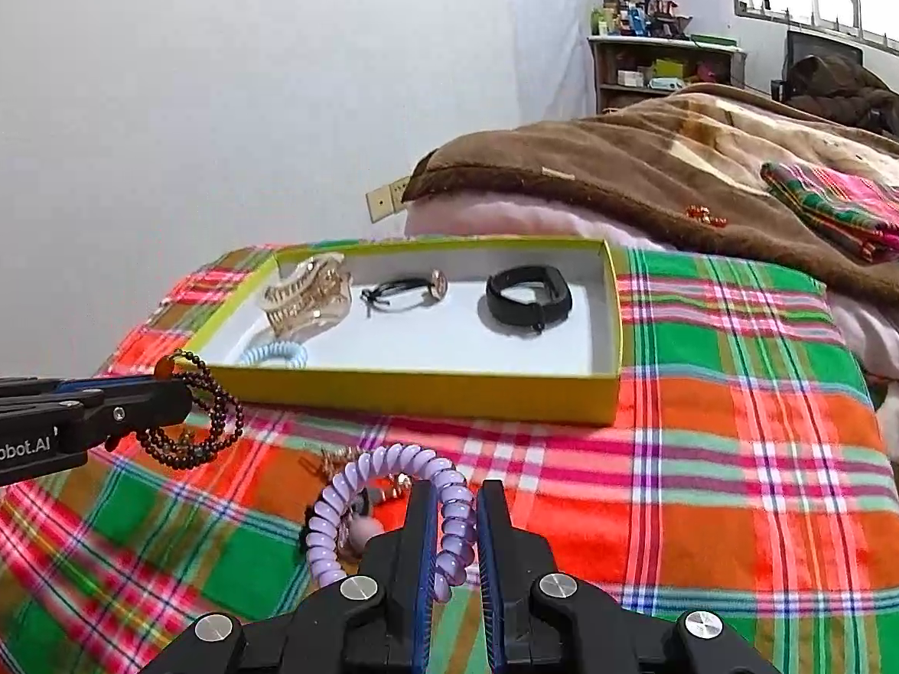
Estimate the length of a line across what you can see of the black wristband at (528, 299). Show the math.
Actual size ≈ 5.4 cm
Edges: (489, 310), (568, 288)
Size in pixels = √((568 - 489)² + (310 - 288)²) = 82 px
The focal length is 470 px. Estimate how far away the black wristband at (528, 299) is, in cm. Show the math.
Distance = focal length · actual size / size in pixels = 470 · 5.4 / 82 = 31.0 cm
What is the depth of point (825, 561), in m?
0.14
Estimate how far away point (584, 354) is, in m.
0.27
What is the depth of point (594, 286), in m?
0.32
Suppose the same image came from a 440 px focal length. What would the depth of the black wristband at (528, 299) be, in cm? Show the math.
Distance = focal length · actual size / size in pixels = 440 · 5.4 / 82 = 29.0 cm
